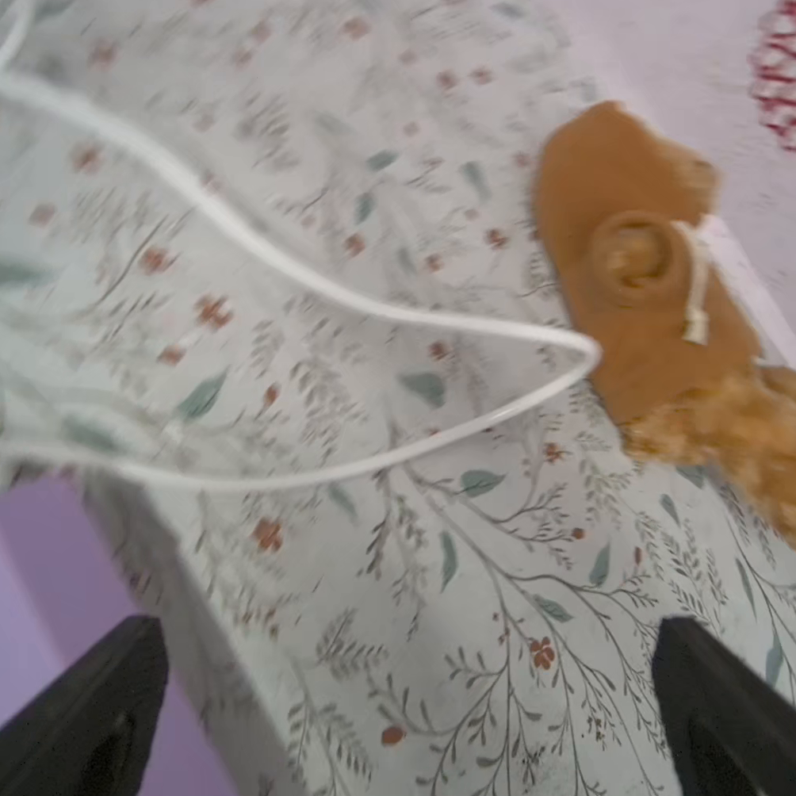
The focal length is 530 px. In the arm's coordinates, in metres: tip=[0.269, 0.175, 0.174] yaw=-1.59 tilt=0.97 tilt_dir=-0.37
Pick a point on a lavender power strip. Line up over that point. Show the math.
Lavender power strip: at (17, 590)
Where the gripper would land: (240, 623)
Offset right in the image ≈ -0.075 m
Offset up in the image ≈ 0.010 m
Image right, in the arm's axes = (cos(yaw), sin(yaw)) = (cos(-1.59), sin(-1.59)) = (-0.019, -1.000)
Image up, in the arm's axes = (-sin(yaw), cos(yaw)) = (1.000, -0.019)
Move = offset right · image right + offset up · image up = -0.075 · (-0.019, -1.000) + 0.010 · (1.000, -0.019) = (0.011, 0.075) m
Target = tip + move = (0.269, 0.175) + (0.011, 0.075) = (0.280, 0.250) m
Distance to move = √(0.011² + 0.075²) = 0.076 m
Lined up before moving (within 0.02 m)? 0.076 ≥ 0.02, so no
